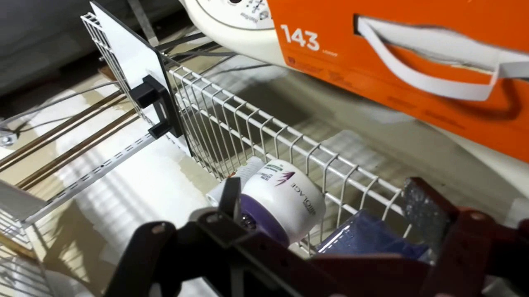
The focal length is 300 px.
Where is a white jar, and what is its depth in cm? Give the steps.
Position in the image: (282, 197)
Endpoints: (254, 174), (310, 230)
Apparent span = √((310 − 254)² + (230 − 174)²) = 79 px
Real span ≈ 9.6 cm
Depth = focal length × real span / apparent span = 300 × 9.6 / 79 = 36.5 cm
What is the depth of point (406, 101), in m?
0.231
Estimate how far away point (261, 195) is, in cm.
35.8
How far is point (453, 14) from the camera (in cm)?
16.0
